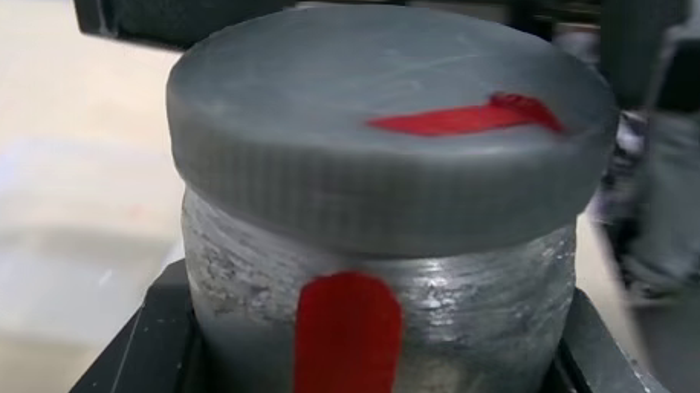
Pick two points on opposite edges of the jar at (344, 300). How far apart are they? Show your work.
Real span ≈ 4.1 cm
Endpoints: (193, 300), (570, 300)
Span in the image = 570 − 193 = 377 px
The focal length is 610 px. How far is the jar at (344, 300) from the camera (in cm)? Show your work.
Distance = focal length × real span ÷ span in the image = 610 × 4.1 ÷ 377 = 6.6 cm
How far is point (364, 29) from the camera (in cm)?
7.6
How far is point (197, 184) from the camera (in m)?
0.060
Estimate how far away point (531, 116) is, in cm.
5.7
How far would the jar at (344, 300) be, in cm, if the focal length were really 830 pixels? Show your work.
Distance = focal length × real span ÷ span in the image = 830 × 4.1 ÷ 377 = 9.0 cm
